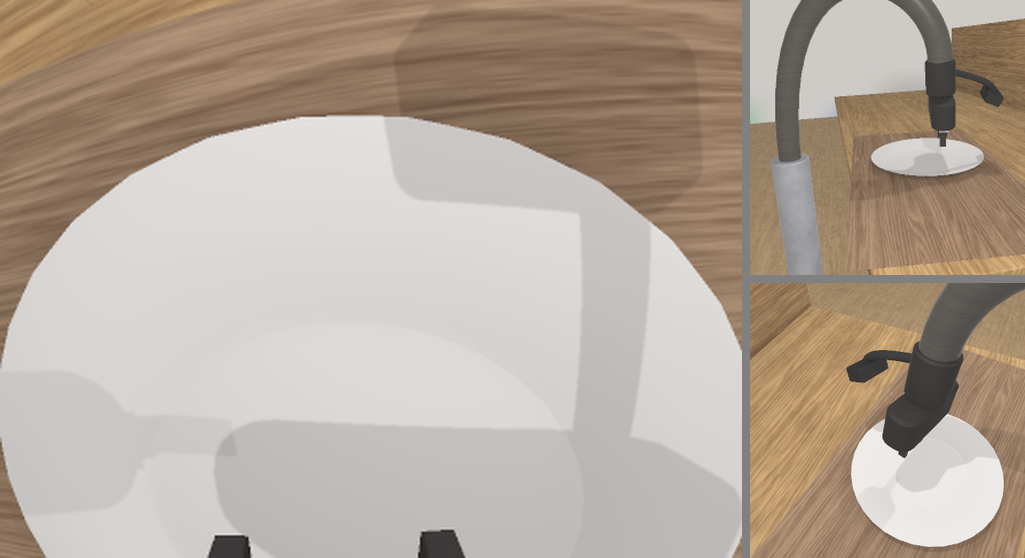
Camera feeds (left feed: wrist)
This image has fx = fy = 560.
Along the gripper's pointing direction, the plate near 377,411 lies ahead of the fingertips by 4.5 cm.
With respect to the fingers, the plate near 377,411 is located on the right.
